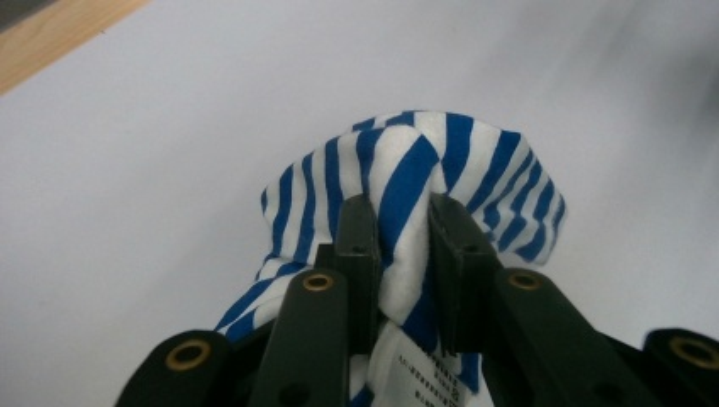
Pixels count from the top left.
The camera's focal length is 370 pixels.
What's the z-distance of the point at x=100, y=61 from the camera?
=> The camera is 28.1 centimetres from the point at x=100, y=61.
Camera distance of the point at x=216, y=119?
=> The depth is 26.0 centimetres.
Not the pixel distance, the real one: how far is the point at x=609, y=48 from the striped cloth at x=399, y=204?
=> Roughly 31.5 centimetres.
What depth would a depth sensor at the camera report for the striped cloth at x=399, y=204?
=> About 9.0 centimetres.
